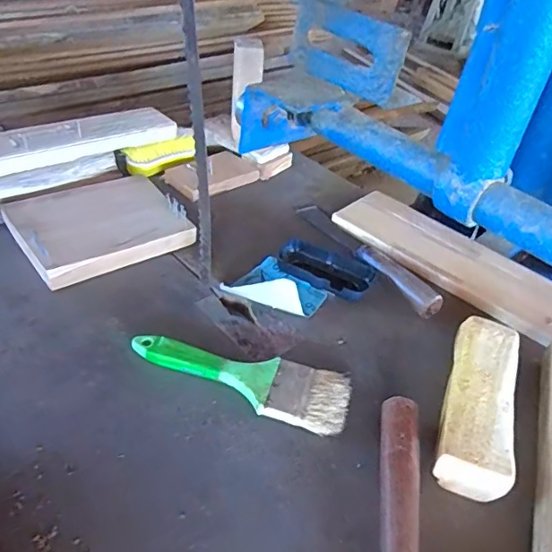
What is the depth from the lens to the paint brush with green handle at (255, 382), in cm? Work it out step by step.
Opposite edges: (131, 346), (349, 403)
Actual span across the view ≈ 20.3 cm
Span in the image = √((349 - 131)² + (403 - 346)²) = 225 px
Focal length ≈ 510 px
Distance from the camera = focal length × actual span / span in the image = 510 × 20.3 / 225 = 46.0 cm
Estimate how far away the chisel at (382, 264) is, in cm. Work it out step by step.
Opposite edges: (309, 205), (438, 312)
Actual span across the view ≈ 20.4 cm
Span in the image = √((438 - 309)² + (312 - 205)²) = 168 px
Distance from the camera = focal length × actual span / span in the image = 510 × 20.4 / 168 = 61.9 cm
